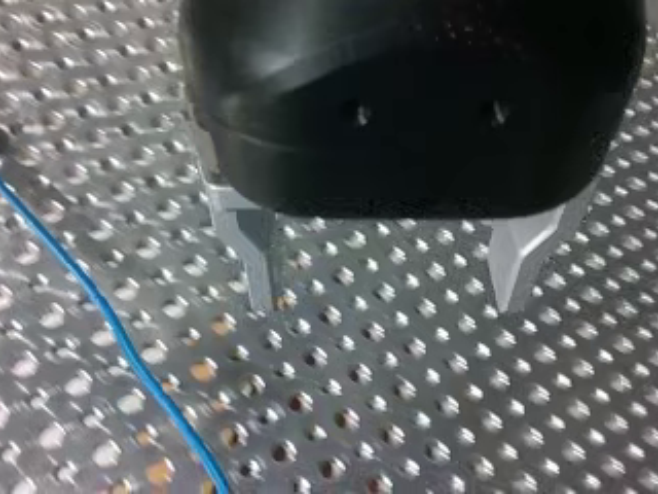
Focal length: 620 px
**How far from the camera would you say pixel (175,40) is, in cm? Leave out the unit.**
30.8

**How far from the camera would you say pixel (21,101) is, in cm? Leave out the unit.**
27.3

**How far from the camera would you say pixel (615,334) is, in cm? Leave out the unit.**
29.8

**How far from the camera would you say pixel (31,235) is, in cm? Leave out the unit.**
24.9

